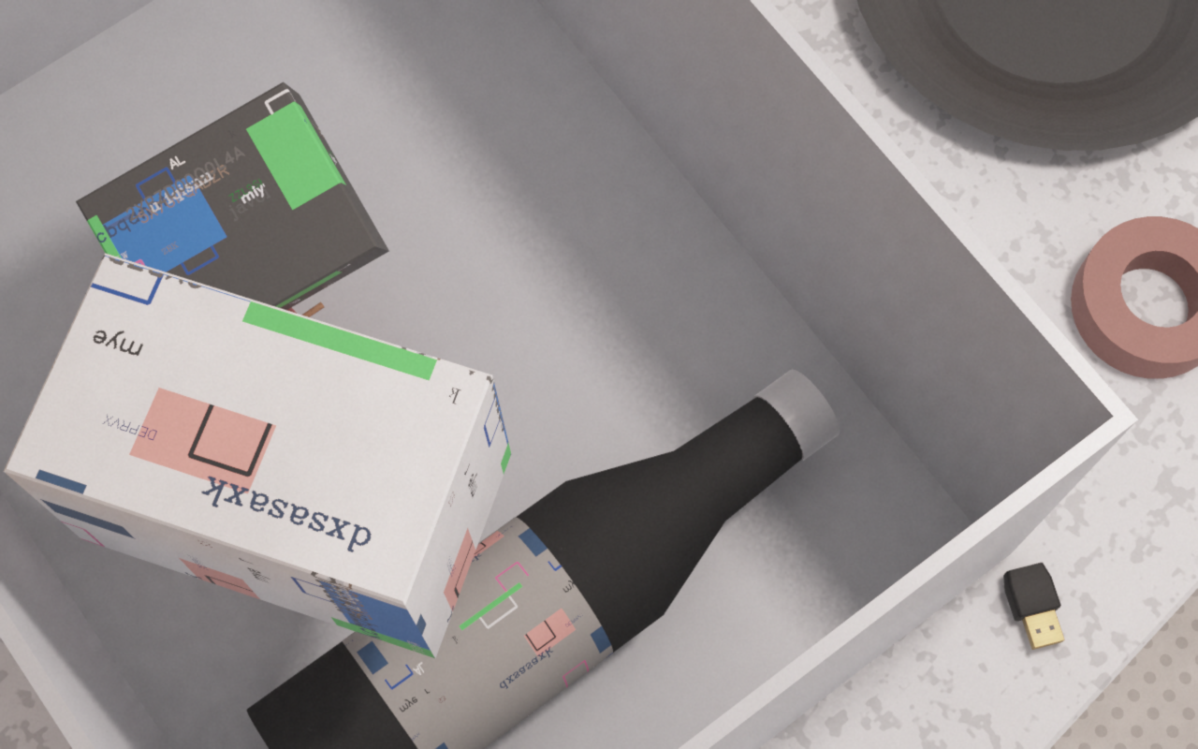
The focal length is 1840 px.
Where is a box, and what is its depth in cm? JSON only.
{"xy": [267, 453], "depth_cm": 51.5}
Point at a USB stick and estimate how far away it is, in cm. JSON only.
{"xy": [1034, 604], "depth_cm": 68.3}
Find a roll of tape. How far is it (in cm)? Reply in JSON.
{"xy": [1111, 311], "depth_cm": 71.1}
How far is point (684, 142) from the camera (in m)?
0.72
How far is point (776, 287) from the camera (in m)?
0.73
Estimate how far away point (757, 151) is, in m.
0.66
